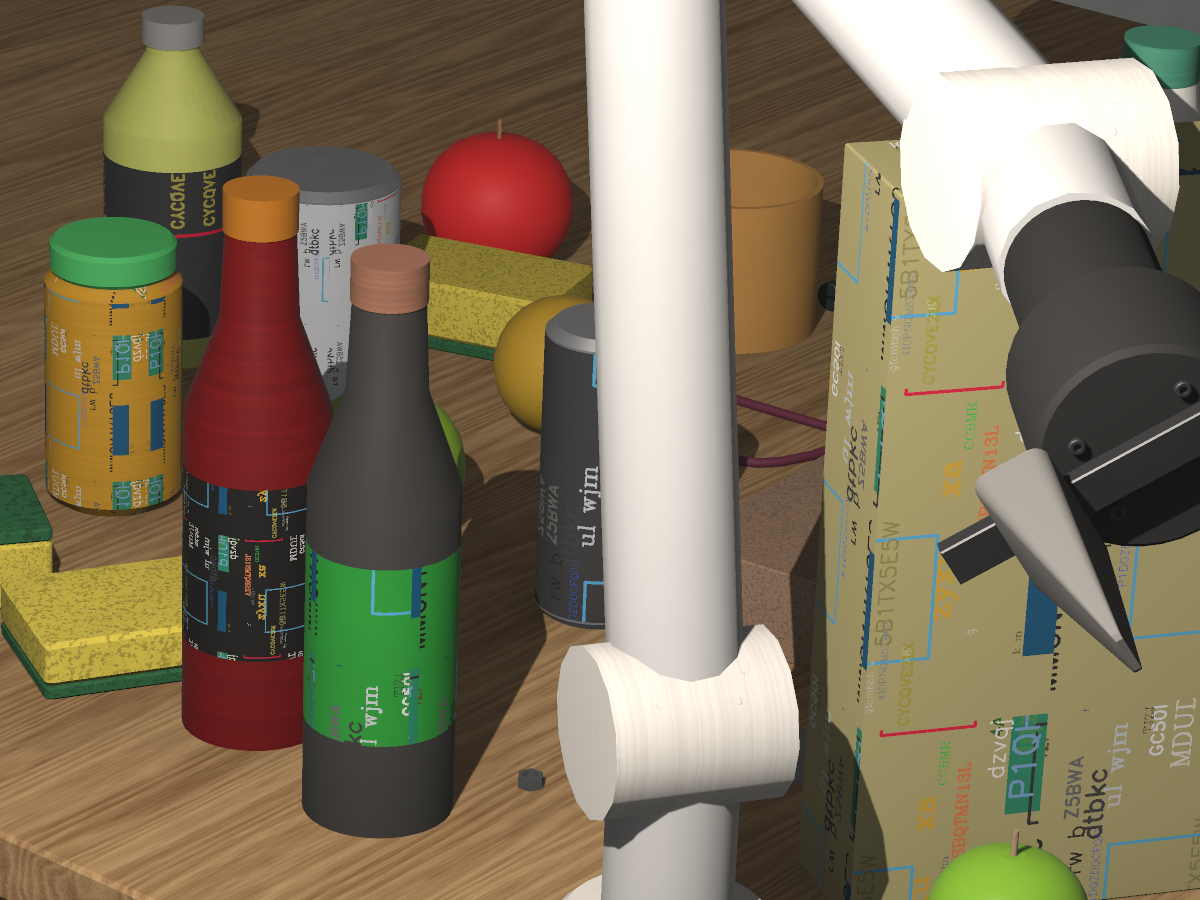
Is the nut at column 530, row 779 less than 3.1 metres away from where the picture was taken? yes
Find the depth of the spot at pixel column 324, row 883. In meters, please. 1.72 metres
Compare the depth of the spot at pixel column 106, row 510 and the spot at pixel column 1105, row 321. Which is farther? the spot at pixel column 106, row 510
How much is the distance from the nut at column 530, row 779 to the bottle at column 176, row 158, in meters? 0.48 metres
What's the camera depth reading for the bottle at column 176, row 158, in meters? 2.16 metres
What depth does the camera see the spot at pixel column 156, row 475 at, in meters? 2.03 metres
Work out how far the spot at pixel column 592, row 325 is from the camera's viewpoint. In meters, please. 1.91 metres
